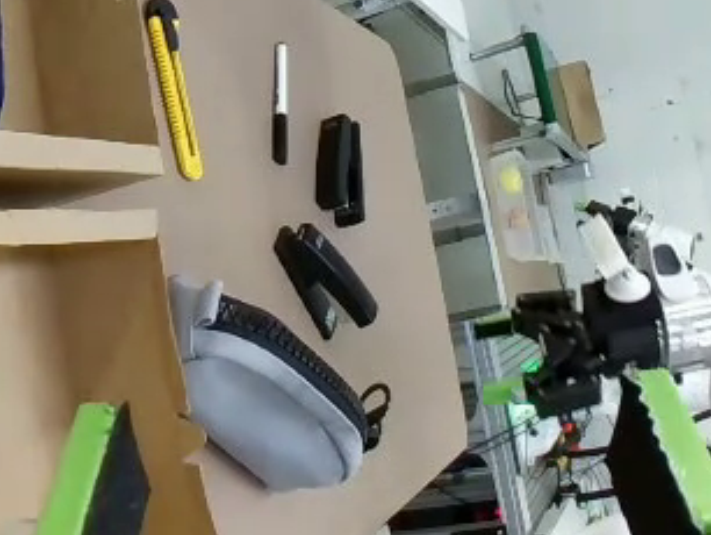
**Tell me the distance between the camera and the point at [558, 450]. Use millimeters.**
about 2452 mm

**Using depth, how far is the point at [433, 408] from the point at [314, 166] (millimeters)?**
about 375 mm

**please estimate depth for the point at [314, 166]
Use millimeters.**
about 863 mm

